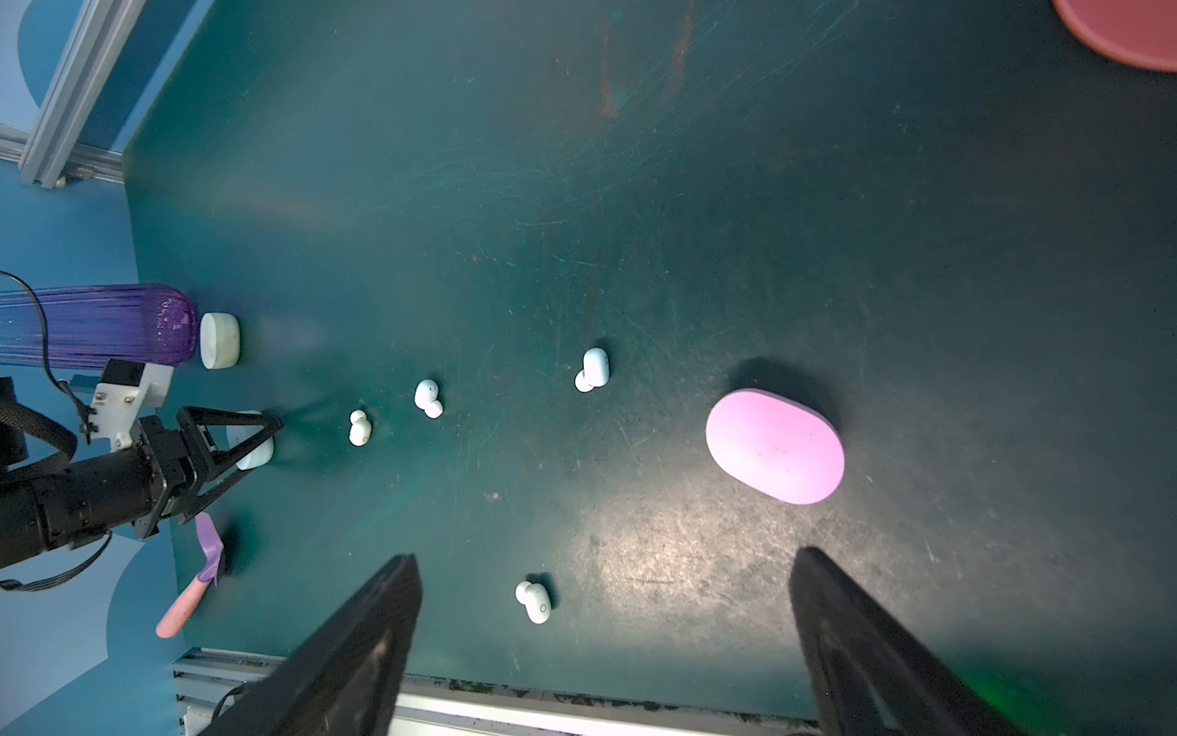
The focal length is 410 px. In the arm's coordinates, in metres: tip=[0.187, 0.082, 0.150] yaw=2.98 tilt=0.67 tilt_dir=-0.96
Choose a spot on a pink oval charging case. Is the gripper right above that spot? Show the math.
Pink oval charging case: at (773, 446)
Going straight down, the gripper lands at: (718, 460)
Gap right in the image ≈ 0.024 m
Gap up in the image ≈ 0.010 m
Image right, in the arm's axes = (cos(yaw), sin(yaw)) = (cos(2.98), sin(2.98)) = (-0.987, 0.161)
Image up, in the arm's axes = (-sin(yaw), cos(yaw)) = (-0.161, -0.987)
Move = gap right × image right + gap up × image up = 0.024 × (-0.987, 0.161) + 0.010 × (-0.161, -0.987) = (-0.025, -0.006) m
Goal = tip + move = (0.187, 0.082) + (-0.025, -0.006) = (0.162, 0.076) m
Distance to move = √((-0.025)² + (-0.006)²) = 0.026 m
Lined up (within 0.02 m)? 0.026 ≥ 0.02, so no
